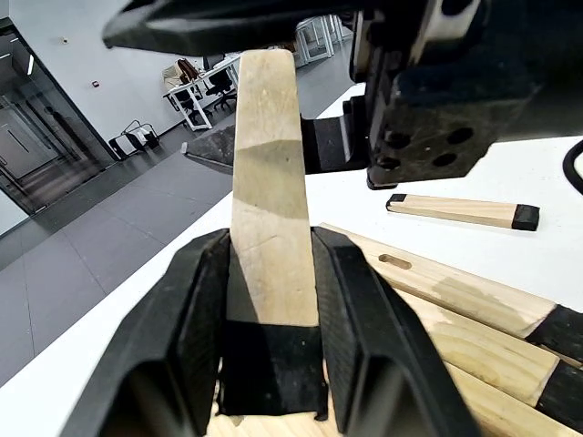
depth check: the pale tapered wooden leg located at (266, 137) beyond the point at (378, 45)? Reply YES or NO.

YES

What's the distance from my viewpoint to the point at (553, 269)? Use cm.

22.8 cm

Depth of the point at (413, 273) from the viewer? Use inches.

10.7 in

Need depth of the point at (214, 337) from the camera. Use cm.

7.2 cm

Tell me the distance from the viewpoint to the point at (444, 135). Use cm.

7.3 cm

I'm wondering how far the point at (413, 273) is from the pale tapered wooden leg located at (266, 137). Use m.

0.220 m

